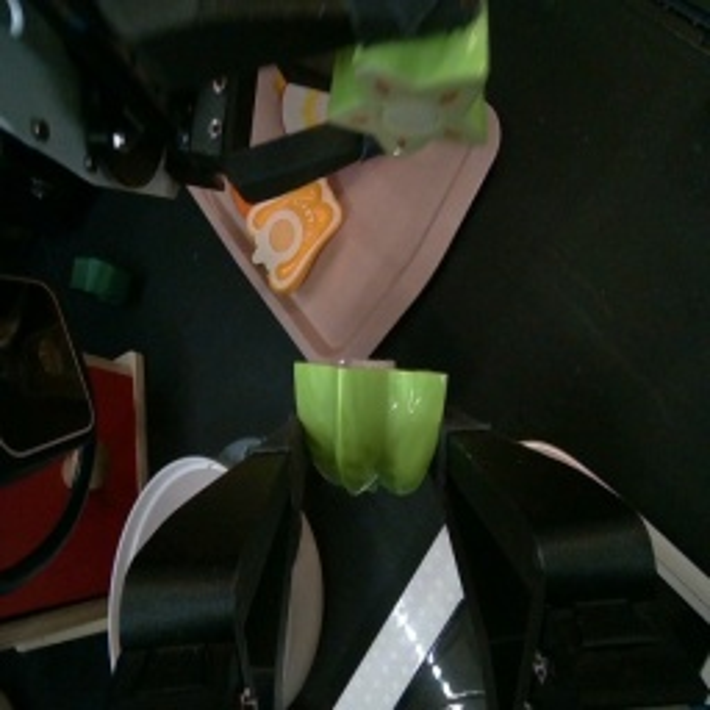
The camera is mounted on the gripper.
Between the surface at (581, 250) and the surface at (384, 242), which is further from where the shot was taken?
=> the surface at (384, 242)
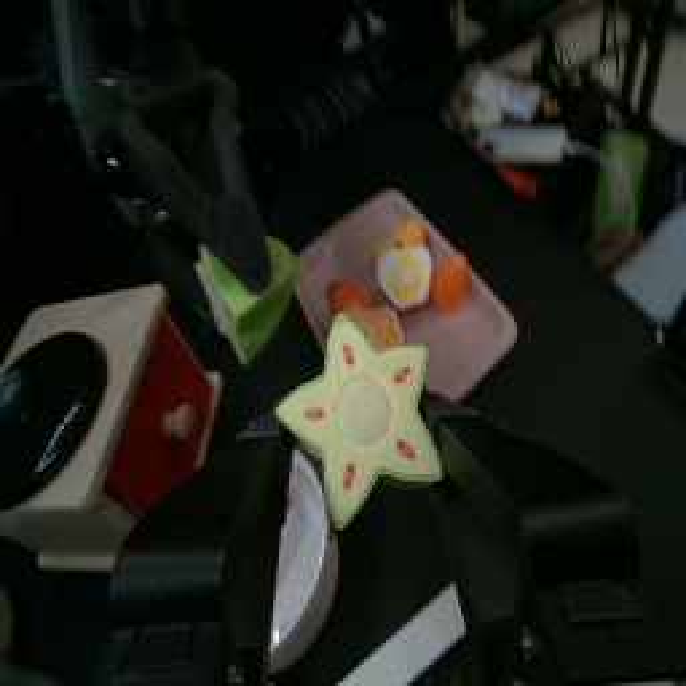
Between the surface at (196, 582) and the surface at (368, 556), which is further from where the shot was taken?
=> the surface at (368, 556)
